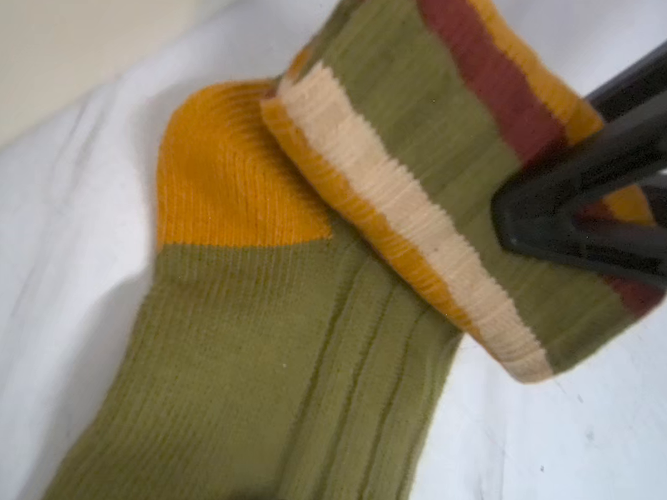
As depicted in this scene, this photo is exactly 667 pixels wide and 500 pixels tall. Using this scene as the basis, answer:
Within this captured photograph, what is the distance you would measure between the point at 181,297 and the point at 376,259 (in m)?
0.057

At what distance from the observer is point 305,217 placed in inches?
4.44

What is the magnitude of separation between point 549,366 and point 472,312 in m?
0.020

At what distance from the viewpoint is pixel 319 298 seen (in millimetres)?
113

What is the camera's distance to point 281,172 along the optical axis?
0.109 meters

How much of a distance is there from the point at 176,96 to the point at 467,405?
12.5 cm

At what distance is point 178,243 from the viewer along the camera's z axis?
0.100 metres

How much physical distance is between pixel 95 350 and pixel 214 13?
0.324ft

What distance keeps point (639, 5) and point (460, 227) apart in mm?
293

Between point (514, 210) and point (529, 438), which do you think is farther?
point (529, 438)

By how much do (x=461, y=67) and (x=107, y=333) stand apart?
0.303ft

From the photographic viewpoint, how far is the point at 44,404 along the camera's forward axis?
3.08 inches

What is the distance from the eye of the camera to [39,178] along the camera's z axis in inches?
3.56

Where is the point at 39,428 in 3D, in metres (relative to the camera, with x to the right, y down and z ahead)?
(-0.061, 0.035, 0.077)

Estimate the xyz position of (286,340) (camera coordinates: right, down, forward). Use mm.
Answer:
(-12, 22, 104)

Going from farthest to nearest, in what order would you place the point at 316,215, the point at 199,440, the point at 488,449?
the point at 488,449, the point at 316,215, the point at 199,440

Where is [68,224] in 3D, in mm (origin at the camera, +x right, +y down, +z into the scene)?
(-63, -6, 91)

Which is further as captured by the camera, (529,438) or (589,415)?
(589,415)

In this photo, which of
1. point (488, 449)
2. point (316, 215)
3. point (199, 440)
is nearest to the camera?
point (199, 440)

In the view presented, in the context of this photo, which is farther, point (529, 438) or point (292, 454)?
point (529, 438)

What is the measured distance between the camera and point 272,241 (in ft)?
0.356

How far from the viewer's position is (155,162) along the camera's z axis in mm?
107

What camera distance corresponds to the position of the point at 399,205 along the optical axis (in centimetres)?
10.1
